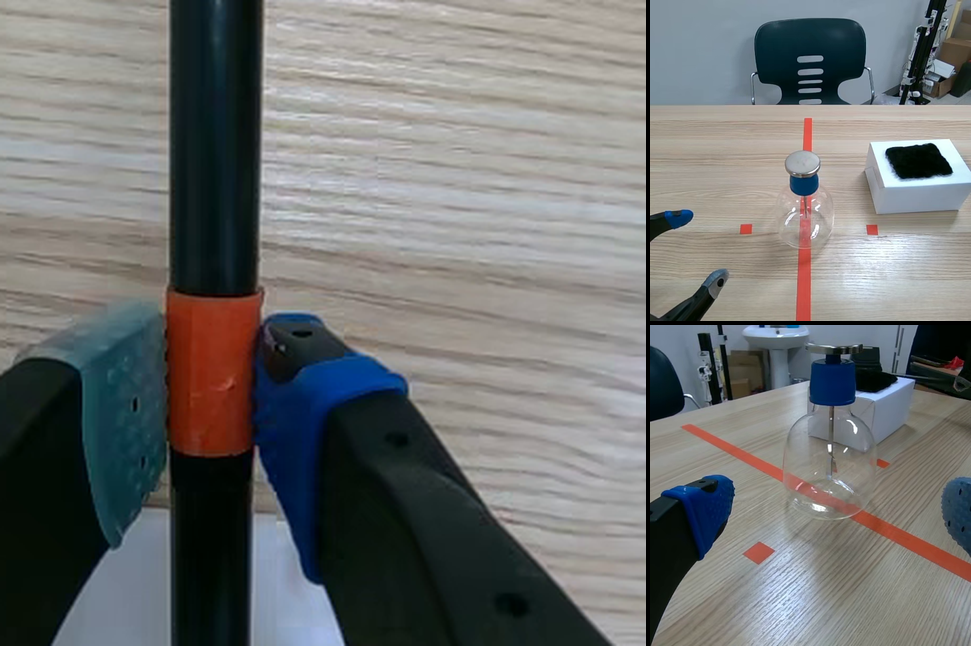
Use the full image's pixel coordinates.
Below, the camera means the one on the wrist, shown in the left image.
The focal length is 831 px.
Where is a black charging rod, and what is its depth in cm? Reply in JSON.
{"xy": [216, 70], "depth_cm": 9.7}
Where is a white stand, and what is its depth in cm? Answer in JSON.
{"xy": [130, 615], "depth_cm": 18.0}
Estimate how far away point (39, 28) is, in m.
0.156
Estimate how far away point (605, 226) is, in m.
0.174
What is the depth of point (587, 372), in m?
0.183
